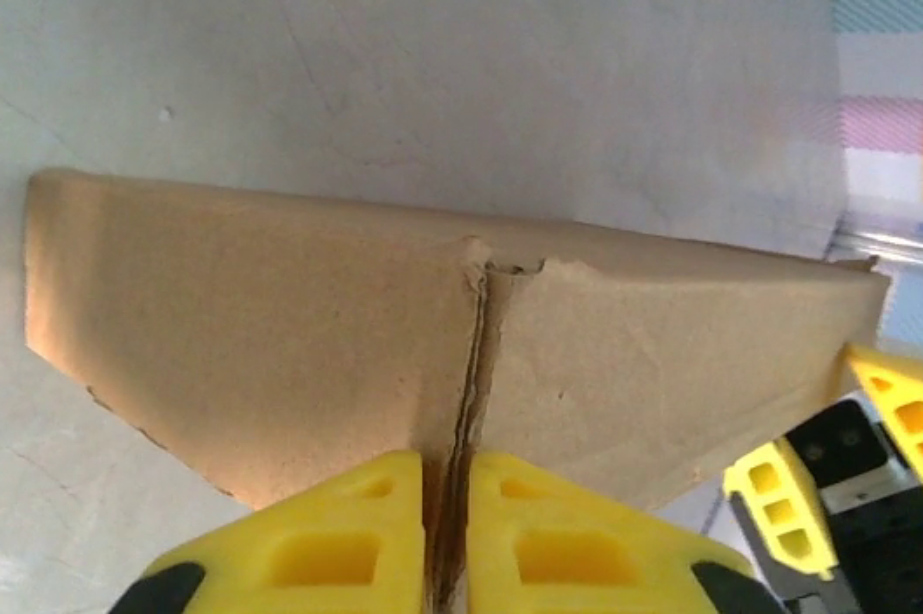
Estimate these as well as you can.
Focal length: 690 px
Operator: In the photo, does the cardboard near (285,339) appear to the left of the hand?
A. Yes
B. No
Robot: A
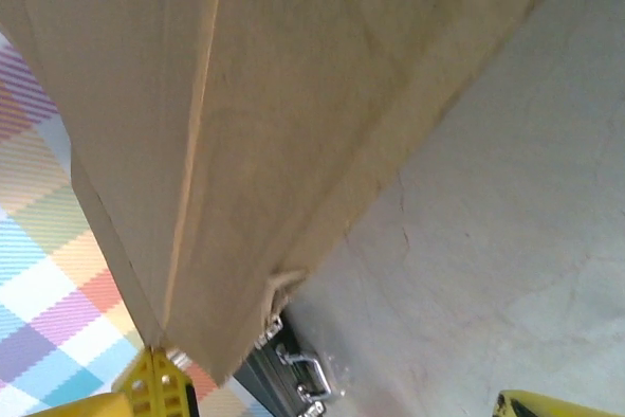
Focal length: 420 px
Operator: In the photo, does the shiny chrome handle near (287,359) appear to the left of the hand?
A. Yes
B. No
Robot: A
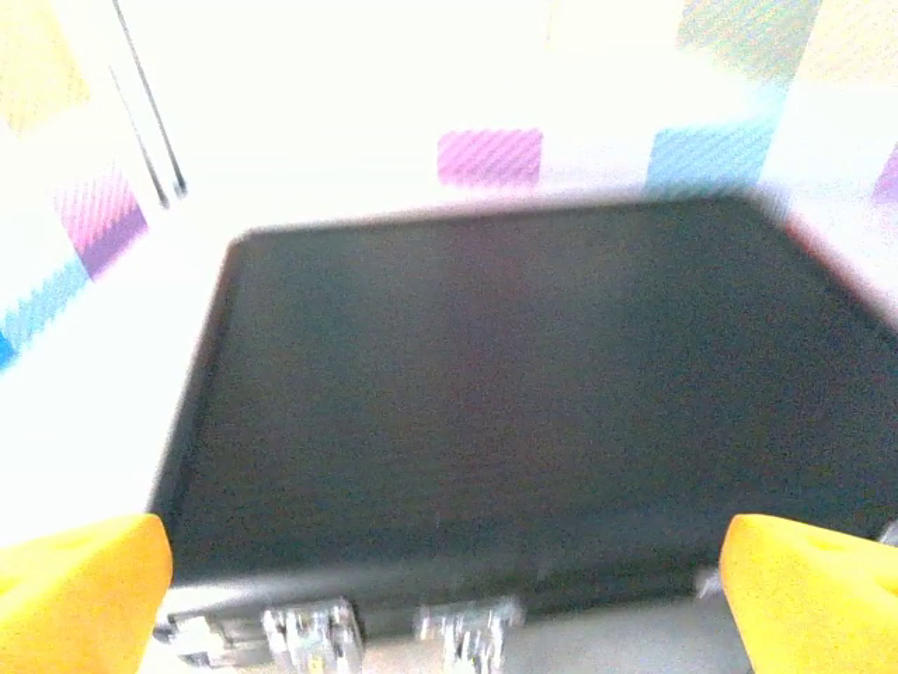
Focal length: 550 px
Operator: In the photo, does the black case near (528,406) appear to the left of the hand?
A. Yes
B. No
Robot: B
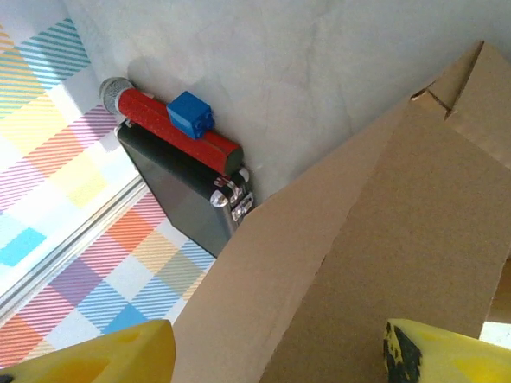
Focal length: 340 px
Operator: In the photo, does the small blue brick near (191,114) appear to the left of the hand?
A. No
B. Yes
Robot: B
